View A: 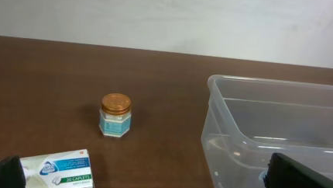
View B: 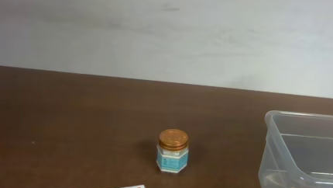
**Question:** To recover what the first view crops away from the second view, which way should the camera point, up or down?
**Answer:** up

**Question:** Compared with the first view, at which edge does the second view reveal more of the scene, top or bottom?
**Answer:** top

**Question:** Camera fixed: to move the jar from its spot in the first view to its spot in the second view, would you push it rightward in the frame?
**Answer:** yes

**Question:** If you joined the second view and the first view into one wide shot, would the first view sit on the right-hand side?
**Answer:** yes

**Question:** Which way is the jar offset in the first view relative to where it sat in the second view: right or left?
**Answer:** left

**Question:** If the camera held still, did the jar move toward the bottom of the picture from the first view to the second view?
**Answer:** yes

